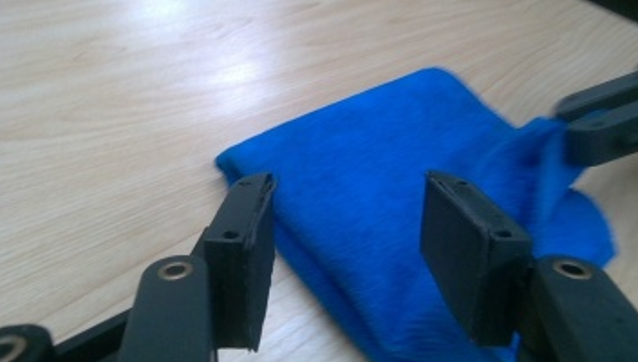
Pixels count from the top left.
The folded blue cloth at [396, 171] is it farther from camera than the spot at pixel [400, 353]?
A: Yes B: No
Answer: A
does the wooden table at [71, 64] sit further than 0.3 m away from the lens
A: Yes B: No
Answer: B
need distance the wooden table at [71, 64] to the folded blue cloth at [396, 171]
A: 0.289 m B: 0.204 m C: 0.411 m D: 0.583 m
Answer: B
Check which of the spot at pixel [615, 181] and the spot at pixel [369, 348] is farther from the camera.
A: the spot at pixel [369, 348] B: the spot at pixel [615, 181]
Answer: B
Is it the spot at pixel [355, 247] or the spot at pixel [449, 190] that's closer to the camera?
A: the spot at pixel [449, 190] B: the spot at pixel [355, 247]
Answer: A
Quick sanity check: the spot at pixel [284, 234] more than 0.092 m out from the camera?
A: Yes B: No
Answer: A
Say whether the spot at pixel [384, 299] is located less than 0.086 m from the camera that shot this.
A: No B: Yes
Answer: A
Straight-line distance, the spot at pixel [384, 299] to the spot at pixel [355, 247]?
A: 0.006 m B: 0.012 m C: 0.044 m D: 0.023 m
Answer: D
